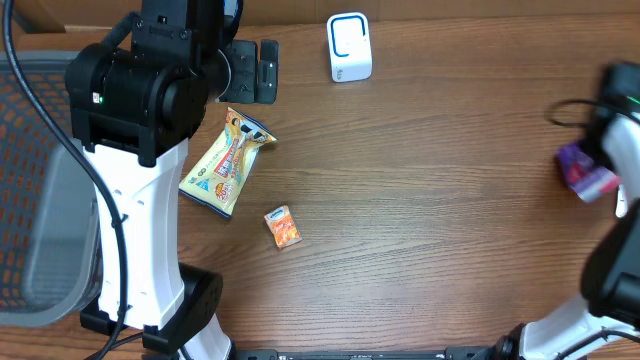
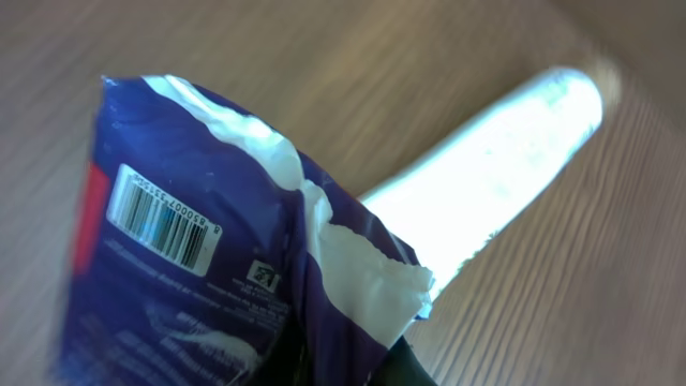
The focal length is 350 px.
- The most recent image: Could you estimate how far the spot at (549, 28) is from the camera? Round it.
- Looks like 28 cm.
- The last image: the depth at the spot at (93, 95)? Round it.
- 18 cm or so.
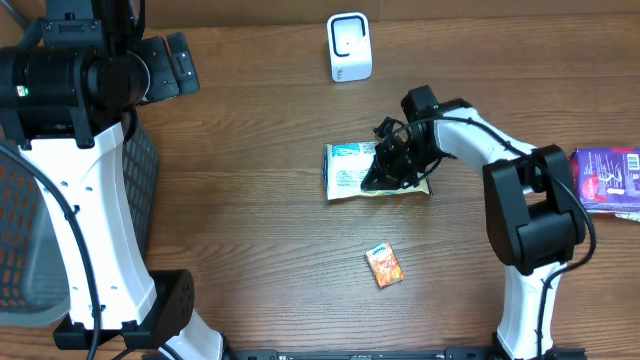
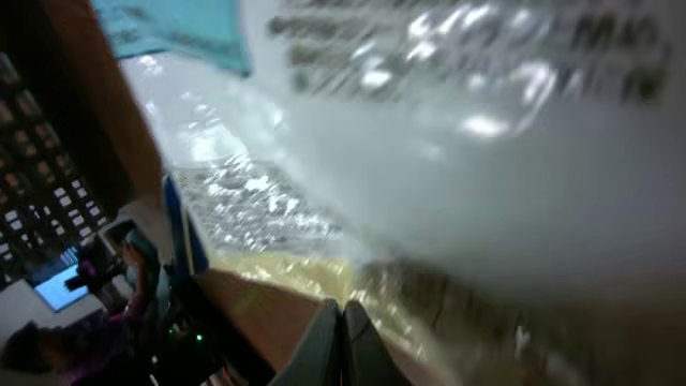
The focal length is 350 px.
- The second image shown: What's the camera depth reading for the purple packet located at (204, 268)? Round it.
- 15 cm, roughly.
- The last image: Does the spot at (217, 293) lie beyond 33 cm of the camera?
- Yes.
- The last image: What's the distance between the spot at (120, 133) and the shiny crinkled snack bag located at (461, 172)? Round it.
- They're about 38 cm apart.
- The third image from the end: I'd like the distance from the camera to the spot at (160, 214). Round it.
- Depth: 16 cm.
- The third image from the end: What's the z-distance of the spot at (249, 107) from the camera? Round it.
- Close to 20 cm.
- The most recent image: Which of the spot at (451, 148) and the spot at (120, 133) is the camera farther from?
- Probably the spot at (120, 133).
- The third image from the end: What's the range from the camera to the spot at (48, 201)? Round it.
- Its depth is about 16 cm.
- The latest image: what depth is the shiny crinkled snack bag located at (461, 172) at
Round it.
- Around 9 cm.
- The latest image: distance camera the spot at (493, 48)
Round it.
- I'd estimate 7 cm.
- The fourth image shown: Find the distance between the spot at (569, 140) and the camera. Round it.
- 7 cm from the camera.
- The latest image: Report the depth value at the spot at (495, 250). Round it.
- Its depth is about 10 cm.
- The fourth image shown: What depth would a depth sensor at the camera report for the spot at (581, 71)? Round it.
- Depth: 6 cm.
